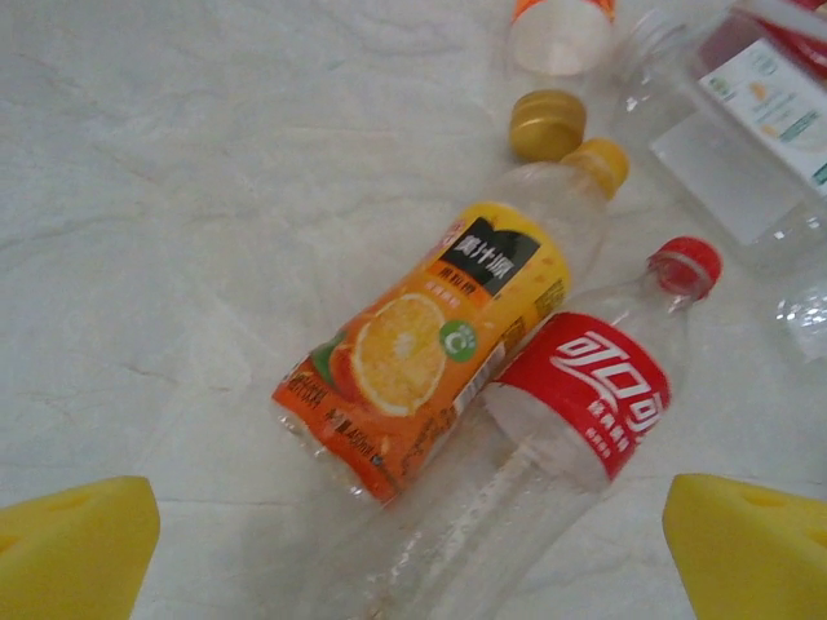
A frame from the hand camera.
Taking horizontal pixel position as a number rising toward the right, does the red label near (x=582, y=364) score higher than the yellow label near (x=380, y=393)? Answer: yes
Turn this picture upside down. Is the white label near (x=765, y=91) then on the right or left of the red label near (x=582, y=364)? Answer: left
To make the yellow label near (x=380, y=393) bump the white label near (x=765, y=91) by a sideways shove, should the shove go leftward or rightward, as the camera sees it? Answer: rightward
Towing the yellow label near (x=380, y=393) and the white label near (x=765, y=91) away from the lens together, is the yellow label near (x=380, y=393) the trailing one? Answer: yes
